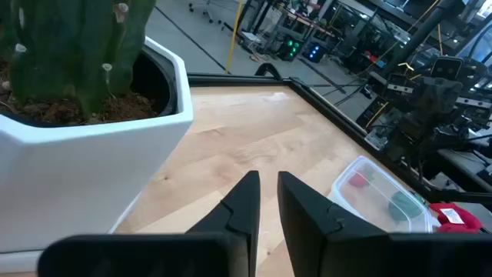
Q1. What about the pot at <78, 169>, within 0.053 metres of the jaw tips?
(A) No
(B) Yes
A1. (A) No

